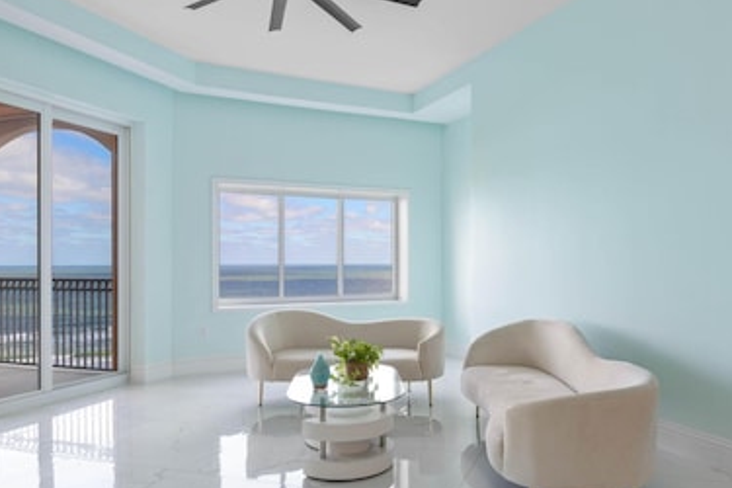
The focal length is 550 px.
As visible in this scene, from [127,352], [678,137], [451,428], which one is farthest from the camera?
[127,352]

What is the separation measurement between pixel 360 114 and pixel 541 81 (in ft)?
9.03

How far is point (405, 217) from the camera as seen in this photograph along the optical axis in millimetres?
7148

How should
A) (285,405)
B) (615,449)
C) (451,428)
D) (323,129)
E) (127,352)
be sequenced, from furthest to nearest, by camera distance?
(323,129), (127,352), (285,405), (451,428), (615,449)

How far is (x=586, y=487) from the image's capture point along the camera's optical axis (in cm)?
238

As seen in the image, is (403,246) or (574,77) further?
(403,246)

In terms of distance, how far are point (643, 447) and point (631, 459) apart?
0.26 ft

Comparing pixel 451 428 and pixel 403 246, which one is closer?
pixel 451 428

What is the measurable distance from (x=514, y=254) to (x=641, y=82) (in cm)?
182

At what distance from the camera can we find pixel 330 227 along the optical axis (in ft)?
22.9

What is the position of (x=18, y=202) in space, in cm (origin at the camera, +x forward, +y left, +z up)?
(499, 300, 35)

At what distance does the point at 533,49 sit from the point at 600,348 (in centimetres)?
254

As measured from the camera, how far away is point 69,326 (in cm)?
556

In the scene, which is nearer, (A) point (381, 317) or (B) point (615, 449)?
(B) point (615, 449)

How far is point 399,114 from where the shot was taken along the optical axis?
22.1ft

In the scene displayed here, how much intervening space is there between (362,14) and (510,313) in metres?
2.85

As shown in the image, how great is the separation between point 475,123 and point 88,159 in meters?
3.81

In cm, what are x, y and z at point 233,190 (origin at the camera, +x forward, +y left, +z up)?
(649, 151, 61)

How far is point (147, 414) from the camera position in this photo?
447cm

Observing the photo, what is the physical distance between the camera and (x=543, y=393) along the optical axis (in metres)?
3.31

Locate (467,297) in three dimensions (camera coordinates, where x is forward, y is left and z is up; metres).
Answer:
(6.61, -1.24, -0.66)

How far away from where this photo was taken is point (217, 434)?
12.9ft

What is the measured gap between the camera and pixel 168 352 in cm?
597
